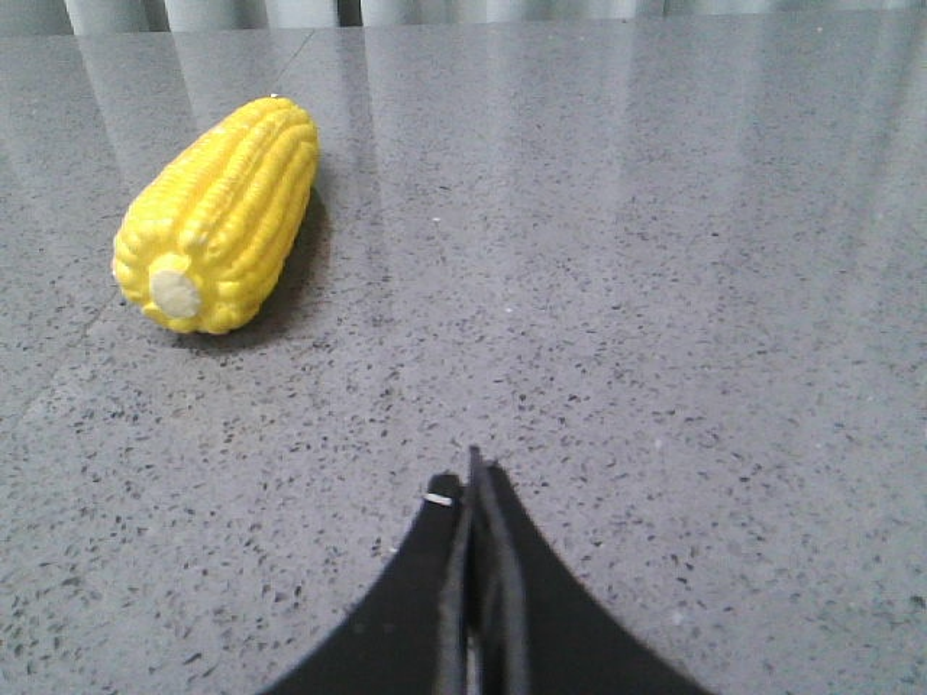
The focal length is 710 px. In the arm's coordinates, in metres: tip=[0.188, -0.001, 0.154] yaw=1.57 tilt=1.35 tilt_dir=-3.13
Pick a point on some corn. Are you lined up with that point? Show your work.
Corn: pixel (204, 239)
Where the gripper would land if lowered vertically: (495, 692)
Error right in the picture ≈ -0.081 m
Error up in the picture ≈ 0.118 m
Picture right, in the arm's axes = (cos(yaw), sin(yaw)) = (cos(1.57), sin(1.57)) = (0.001, 1.000)
Picture up, in the arm's axes = (-sin(yaw), cos(yaw)) = (-1.000, 0.001)
Move = error right × picture right + error up × picture up = -0.081 × (0.001, 1.000) + 0.118 × (-1.000, 0.001) = (-0.118, -0.081) m
New position = tip + move = (0.188, -0.001) + (-0.118, -0.081) = (0.070, -0.082) m
Distance to move = √((-0.118)² + (-0.081)²) = 0.143 m
Lined up (within 0.02 m)? 0.143 ≥ 0.02, so no
